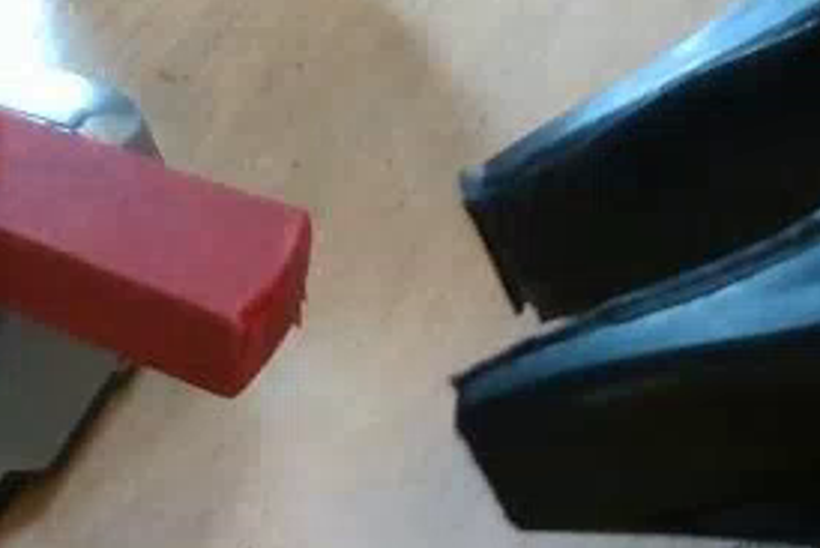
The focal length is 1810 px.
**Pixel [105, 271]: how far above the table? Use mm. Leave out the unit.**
150

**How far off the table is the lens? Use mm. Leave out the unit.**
308

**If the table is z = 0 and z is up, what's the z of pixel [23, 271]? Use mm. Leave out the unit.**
146

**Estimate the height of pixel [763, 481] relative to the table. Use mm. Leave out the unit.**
150

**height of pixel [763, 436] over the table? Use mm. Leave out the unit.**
157

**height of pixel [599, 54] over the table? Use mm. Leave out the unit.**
0

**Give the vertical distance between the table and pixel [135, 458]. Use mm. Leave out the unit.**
0

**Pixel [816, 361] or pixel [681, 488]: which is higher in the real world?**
pixel [816, 361]

